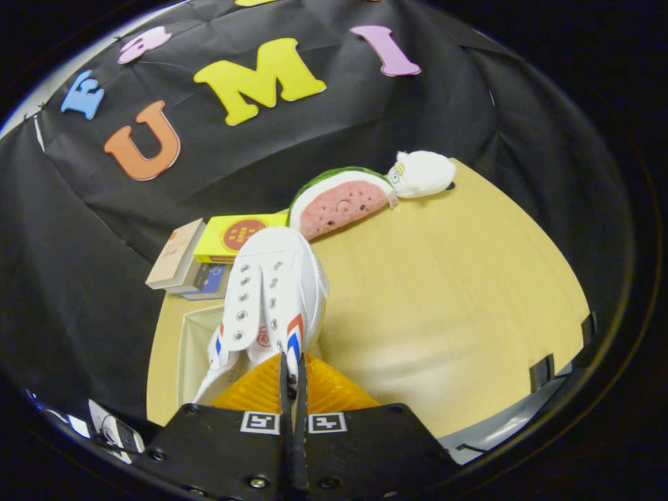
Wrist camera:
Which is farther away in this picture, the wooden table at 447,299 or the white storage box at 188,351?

wooden table

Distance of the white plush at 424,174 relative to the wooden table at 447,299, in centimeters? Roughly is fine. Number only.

36

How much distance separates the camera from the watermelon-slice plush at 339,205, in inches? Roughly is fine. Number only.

21

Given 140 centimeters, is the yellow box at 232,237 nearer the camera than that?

yep

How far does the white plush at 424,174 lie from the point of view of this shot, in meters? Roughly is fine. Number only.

0.52

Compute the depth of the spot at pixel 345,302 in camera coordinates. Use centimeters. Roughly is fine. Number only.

44

